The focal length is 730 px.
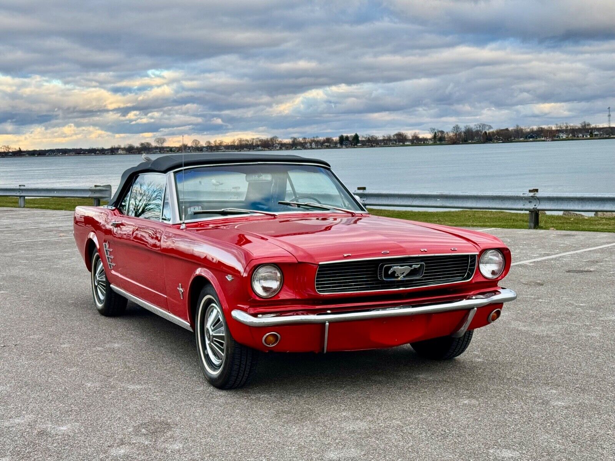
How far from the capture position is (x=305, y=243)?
448cm

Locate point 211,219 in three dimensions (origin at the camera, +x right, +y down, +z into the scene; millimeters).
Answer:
(-711, -84, 5445)

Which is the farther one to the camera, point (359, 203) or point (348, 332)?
point (359, 203)

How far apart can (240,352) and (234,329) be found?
0.23 meters

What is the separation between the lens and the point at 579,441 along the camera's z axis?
12.2ft

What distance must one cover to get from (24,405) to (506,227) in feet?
41.6

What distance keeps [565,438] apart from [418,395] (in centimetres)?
101

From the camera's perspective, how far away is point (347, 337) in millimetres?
4359

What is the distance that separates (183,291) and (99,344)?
4.49 ft

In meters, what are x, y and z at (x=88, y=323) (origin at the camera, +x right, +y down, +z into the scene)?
(-2.05, 0.87, 6.88)

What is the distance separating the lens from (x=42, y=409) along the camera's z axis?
4.37 metres

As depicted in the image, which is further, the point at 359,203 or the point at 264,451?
the point at 359,203

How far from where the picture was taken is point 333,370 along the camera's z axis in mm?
5125

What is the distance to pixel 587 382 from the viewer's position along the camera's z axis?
186 inches

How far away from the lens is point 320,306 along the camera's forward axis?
4.31 m

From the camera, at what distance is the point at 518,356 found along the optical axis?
17.8ft

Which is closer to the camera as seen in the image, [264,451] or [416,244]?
[264,451]

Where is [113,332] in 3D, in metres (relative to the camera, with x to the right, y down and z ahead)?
(-1.72, 0.90, 6.50)

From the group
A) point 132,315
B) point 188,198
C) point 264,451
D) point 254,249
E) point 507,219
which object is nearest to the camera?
point 264,451

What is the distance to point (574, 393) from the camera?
4.50 metres

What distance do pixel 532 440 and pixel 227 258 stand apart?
6.51ft

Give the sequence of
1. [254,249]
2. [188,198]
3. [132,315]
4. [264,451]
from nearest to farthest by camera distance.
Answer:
[264,451], [254,249], [188,198], [132,315]

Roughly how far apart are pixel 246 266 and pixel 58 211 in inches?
778
